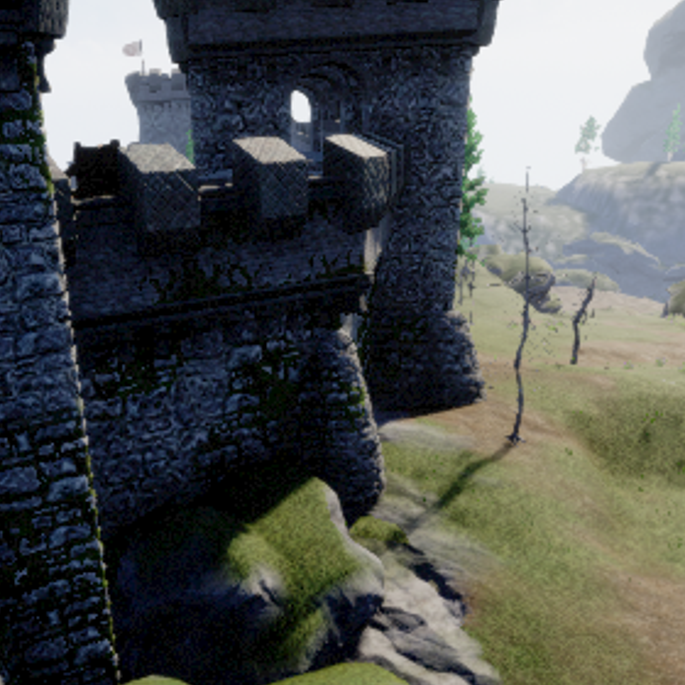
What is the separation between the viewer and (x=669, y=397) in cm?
3276

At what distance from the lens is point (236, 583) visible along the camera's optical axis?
17656mm

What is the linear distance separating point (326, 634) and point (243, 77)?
791 inches

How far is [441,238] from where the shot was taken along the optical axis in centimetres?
3180

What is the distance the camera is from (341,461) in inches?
905

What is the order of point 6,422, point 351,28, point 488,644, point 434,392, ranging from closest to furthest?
point 6,422
point 488,644
point 351,28
point 434,392

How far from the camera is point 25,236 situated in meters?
12.5

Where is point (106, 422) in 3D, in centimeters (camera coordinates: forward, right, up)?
(1942, -608, -206)

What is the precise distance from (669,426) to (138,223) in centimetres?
2205

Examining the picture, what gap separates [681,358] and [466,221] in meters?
15.3

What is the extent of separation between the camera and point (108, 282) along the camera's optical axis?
1833 cm

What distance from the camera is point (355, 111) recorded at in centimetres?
3812

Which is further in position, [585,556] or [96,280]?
[585,556]

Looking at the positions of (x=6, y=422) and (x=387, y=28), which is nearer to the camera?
(x=6, y=422)

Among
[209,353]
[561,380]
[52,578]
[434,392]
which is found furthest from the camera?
[561,380]

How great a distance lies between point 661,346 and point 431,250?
29.5 metres

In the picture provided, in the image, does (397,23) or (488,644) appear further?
(397,23)

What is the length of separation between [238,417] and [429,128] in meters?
14.3

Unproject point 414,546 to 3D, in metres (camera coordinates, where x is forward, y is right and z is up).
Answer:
(21.49, 1.95, -5.73)

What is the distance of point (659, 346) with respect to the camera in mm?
55429

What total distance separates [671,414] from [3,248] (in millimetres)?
26716

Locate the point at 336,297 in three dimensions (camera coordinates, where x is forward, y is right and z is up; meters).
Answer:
(23.12, -0.30, 1.11)

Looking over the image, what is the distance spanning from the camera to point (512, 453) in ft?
88.5
